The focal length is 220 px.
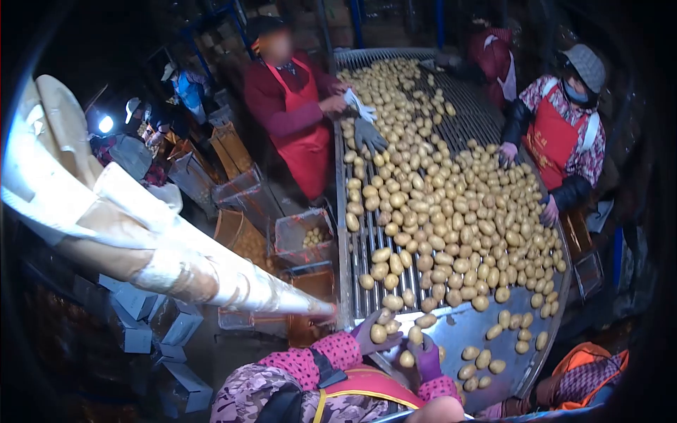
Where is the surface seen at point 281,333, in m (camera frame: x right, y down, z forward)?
(-0.300, 0.692, 1.105)

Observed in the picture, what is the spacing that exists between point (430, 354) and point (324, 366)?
0.263 m

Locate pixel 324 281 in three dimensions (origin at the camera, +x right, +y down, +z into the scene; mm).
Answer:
(-52, 407, 1271)

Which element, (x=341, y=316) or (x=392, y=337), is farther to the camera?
(x=341, y=316)

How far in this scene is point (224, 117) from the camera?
1740mm

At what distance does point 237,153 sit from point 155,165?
0.795 m

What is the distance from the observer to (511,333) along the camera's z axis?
0.478m

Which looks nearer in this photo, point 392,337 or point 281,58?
point 392,337

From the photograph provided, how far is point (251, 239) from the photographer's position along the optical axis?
123.9 centimetres

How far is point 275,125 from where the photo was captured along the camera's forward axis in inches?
33.46

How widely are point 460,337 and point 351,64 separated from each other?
1.894 meters

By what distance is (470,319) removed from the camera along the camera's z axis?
55.0 cm

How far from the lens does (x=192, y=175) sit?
4.802 feet

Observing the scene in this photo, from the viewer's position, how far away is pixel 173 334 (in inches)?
44.58

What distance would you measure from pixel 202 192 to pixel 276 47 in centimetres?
134.0

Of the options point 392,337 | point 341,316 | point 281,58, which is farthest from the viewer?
point 281,58

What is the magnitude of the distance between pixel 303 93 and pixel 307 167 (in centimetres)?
46.2

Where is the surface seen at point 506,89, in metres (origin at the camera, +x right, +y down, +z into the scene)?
(1.312, -0.947, 1.035)

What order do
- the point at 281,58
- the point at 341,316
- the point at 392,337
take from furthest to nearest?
the point at 281,58 > the point at 341,316 > the point at 392,337

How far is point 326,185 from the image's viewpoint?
1381mm

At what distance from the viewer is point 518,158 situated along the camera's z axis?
2.495ft

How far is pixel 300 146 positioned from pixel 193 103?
84.58 inches
